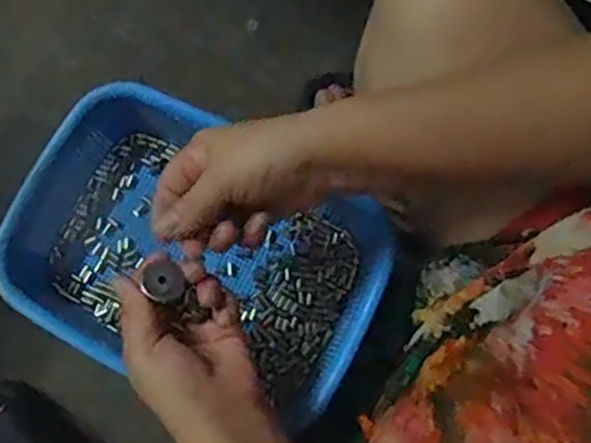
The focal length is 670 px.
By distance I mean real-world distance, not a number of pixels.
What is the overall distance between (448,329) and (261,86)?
576mm

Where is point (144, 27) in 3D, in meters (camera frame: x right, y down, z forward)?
(-0.216, -0.279, 0.942)

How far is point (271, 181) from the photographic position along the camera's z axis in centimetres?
41.5

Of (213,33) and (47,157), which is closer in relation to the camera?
(47,157)

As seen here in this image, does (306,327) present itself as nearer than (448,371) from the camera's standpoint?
No

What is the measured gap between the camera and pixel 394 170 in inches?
16.28

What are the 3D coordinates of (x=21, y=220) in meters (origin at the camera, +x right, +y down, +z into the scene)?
(-0.237, -0.001, 0.566)

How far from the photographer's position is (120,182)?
1.951ft

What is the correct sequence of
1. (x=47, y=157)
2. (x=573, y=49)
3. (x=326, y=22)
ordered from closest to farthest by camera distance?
(x=573, y=49)
(x=47, y=157)
(x=326, y=22)

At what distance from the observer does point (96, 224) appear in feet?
1.927

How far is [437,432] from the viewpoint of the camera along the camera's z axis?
39.9cm

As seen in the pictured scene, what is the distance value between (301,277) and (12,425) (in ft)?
1.411

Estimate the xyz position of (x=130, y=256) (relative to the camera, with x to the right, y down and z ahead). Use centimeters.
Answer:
(-14.6, 3.1, 58.2)

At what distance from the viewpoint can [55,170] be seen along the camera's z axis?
57.7 centimetres

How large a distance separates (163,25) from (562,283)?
0.766m

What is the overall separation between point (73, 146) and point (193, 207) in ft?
0.716

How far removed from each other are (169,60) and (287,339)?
544 mm

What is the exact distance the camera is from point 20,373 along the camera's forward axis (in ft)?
2.902

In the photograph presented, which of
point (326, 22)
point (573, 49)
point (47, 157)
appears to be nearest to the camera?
point (573, 49)

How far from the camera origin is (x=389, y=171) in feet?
1.360

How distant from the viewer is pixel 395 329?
1.915 ft

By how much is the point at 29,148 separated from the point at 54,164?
1.310 ft

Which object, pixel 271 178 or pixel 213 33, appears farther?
pixel 213 33
